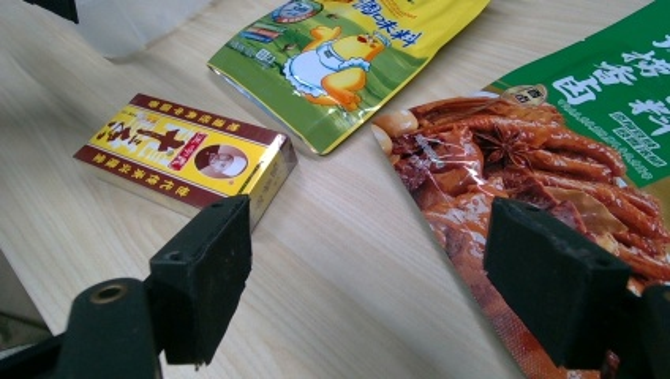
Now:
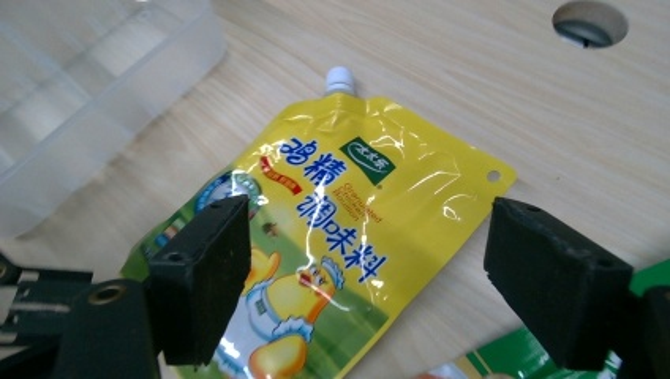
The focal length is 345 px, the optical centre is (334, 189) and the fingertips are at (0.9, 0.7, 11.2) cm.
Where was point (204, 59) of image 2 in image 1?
out of view
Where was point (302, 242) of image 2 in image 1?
[358, 20]
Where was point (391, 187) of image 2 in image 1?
[419, 2]
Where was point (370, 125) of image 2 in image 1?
out of view
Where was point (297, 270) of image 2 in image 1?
[356, 35]
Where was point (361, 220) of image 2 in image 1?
[400, 17]
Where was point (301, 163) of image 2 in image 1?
out of view
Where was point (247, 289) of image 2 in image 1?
[317, 46]
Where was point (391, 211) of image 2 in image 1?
[422, 13]
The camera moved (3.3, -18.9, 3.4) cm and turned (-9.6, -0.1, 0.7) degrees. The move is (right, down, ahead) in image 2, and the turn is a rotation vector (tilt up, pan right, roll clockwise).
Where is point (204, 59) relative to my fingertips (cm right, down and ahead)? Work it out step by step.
Match in image 1: out of view, so can't triangulate
Depth ~ 26.1 cm
Right of the camera ~ -9.9 cm
Down from the camera ~ -10.0 cm
From the fingertips = (right, down, depth) - fingertips = (-9.9, -10.0, 26.1) - (0.9, 0.7, 11.2) = (-10.8, -10.7, 14.9) cm
Between the fingers? no
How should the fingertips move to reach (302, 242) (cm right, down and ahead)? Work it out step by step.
Match in image 1: (358, 20)
Lens distortion: small
With the camera's turn undone = (358, 20) rotated by (9.6, 0.1, -0.7) degrees = (359, -59)
Parallax in y = -59 - 242 = -301 px
Pixels from centre = -59 - 189 = -248 px
Depth = (focal length * move down - pixels from centre * move ahead) / parallax = (345 * (-18.9) - (-248) * 3.4) / (-301) = (-6520.5 - (-843.2)) / (-301) = -5677.3 / (-301) = 18.9 cm
Right of the camera = (x - centre x) * depth / focal length = (302 - 334) * 18.9 / 345 = -1.8 cm
Down from the camera = (y - centre y) * depth / focal length = (242 - 189) * 18.9 / 345 = 2.9 cm
From the fingertips = (right, down, depth) - fingertips = (-1.8, 2.9, 18.9) - (0.9, 0.7, 11.2) = (-2.7, 2.2, 7.7) cm
Between the fingers? no
